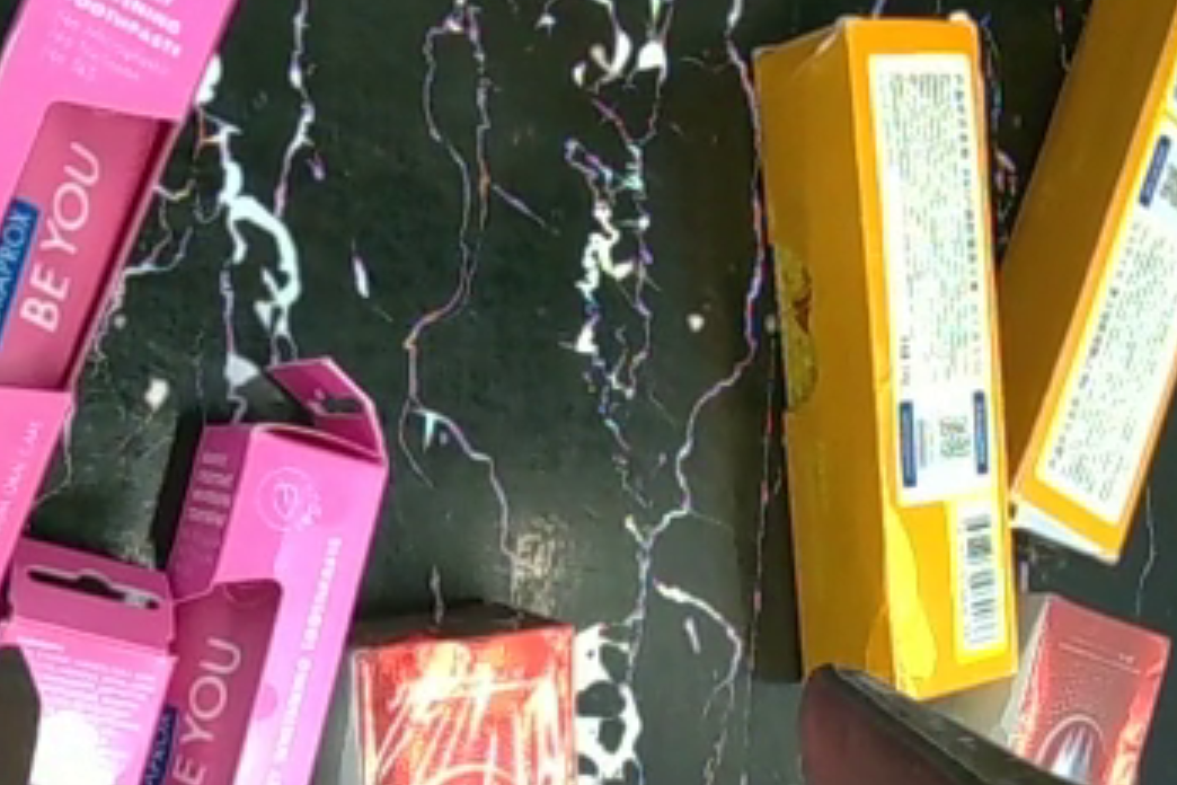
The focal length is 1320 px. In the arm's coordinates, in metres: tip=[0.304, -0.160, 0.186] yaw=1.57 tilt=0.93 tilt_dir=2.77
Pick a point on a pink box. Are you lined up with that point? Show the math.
Pink box: at (275, 532)
Spot straight below the gripper: (123, 595)
Offset right in the picture ~ 0.029 m
Offset up in the picture ~ 0.014 m
Picture right, in the arm's axes = (cos(yaw), sin(yaw)) = (cos(1.57), sin(1.57)) = (0.001, 1.000)
Picture up, in the arm's axes = (-sin(yaw), cos(yaw)) = (-1.000, 0.001)
Move = offset right * picture right + offset up * picture up = 0.029 * (0.001, 1.000) + 0.014 * (-1.000, 0.001) = (-0.014, 0.029) m
New position = tip + move = (0.304, -0.160) + (-0.014, 0.029) = (0.290, -0.131) m
Length of the move = sqrt((-0.014)**2 + 0.029**2) = 0.032 m
Lined up (within 0.02 m)? 0.032 >= 0.02, so no
